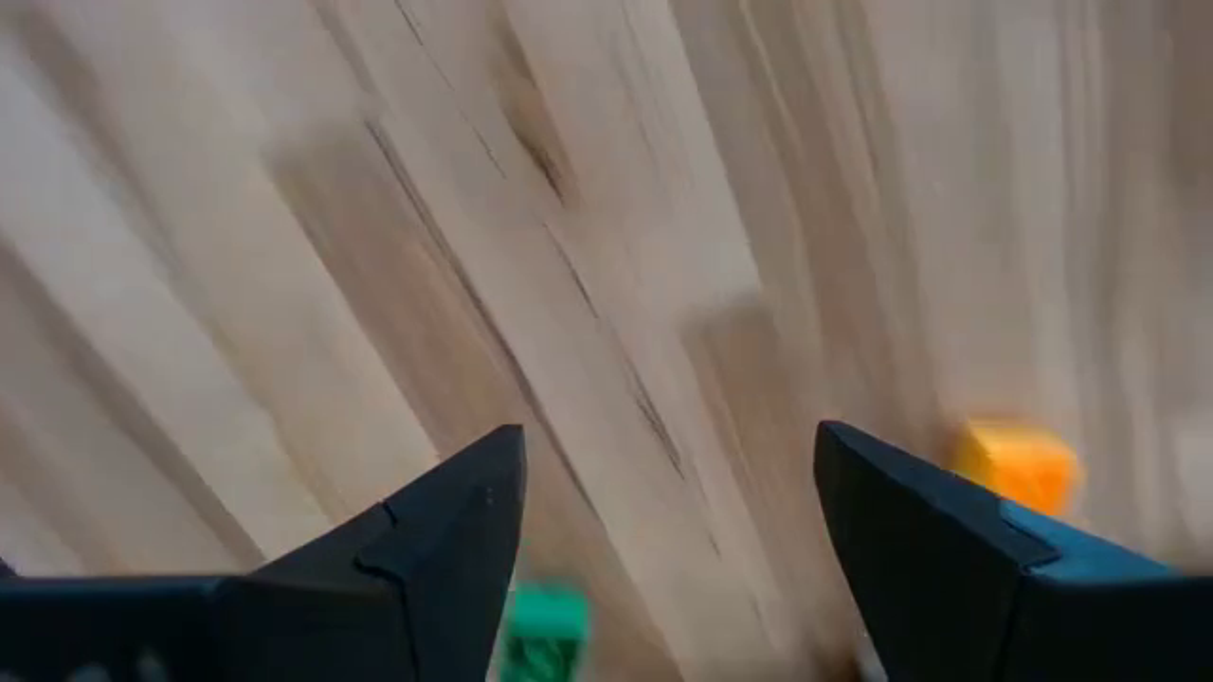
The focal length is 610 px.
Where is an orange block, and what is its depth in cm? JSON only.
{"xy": [1016, 461], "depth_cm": 22.6}
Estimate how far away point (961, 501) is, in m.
0.074
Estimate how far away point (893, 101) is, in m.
0.189
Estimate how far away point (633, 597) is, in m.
0.265
